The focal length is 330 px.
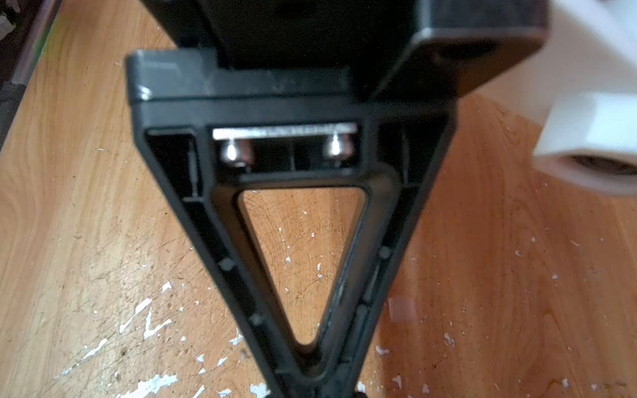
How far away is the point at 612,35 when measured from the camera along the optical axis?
0.254 ft

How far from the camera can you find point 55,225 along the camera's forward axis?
21.8cm

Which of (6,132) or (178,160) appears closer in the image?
(178,160)

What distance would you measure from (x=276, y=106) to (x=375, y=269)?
4.4cm

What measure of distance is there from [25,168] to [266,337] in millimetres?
248

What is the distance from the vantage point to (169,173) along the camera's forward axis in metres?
0.06

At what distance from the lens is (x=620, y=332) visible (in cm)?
22.2

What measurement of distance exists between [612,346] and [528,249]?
0.249 feet

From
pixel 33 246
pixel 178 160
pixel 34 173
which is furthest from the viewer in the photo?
pixel 34 173

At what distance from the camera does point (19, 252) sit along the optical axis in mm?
208

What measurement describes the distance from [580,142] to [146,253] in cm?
22.5

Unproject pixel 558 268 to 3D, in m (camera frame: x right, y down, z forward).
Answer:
(0.172, 0.047, 0.238)

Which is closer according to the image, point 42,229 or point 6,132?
point 42,229

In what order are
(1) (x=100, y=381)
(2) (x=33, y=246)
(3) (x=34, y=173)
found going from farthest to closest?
(3) (x=34, y=173) → (2) (x=33, y=246) → (1) (x=100, y=381)

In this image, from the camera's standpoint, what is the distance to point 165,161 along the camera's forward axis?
0.06 meters

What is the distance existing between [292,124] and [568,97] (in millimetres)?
78

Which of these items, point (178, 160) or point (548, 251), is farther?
point (548, 251)

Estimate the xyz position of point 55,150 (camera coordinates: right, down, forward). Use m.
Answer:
(-0.189, -0.032, 0.242)

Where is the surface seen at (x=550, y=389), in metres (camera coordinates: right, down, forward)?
(0.145, 0.112, 0.202)

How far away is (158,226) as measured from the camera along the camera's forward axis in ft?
0.73

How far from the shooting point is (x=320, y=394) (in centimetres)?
8.7

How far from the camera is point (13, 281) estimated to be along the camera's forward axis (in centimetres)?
20.0
